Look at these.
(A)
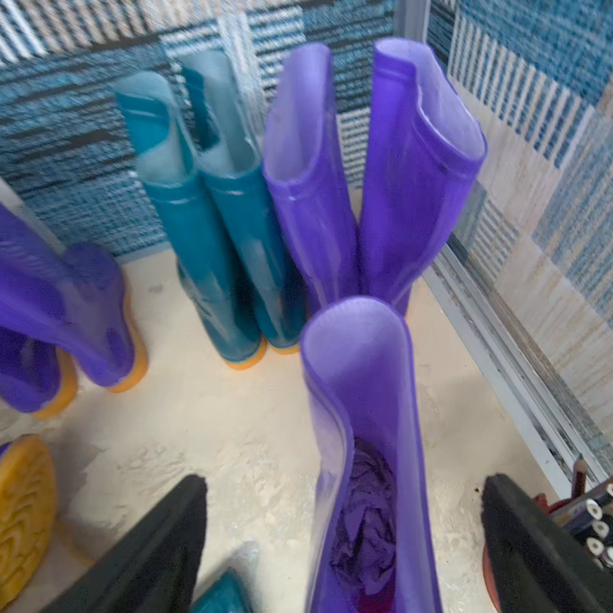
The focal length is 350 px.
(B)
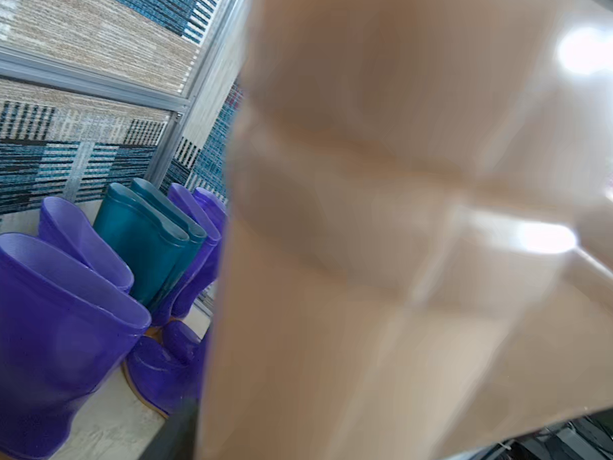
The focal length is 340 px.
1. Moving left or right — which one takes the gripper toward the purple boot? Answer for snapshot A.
right
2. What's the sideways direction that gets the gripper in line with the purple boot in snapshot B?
left
